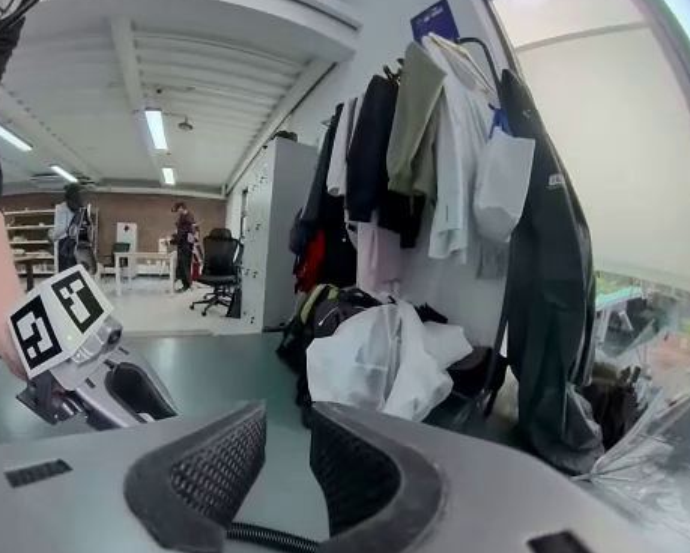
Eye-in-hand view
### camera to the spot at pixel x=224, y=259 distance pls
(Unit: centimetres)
296

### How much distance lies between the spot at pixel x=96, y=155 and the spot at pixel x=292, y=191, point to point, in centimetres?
489

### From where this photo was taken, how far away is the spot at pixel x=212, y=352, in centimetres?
100

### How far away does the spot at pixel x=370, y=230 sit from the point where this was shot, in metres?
0.98

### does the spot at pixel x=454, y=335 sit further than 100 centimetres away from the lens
No

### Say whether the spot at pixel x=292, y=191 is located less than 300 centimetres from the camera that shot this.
Yes

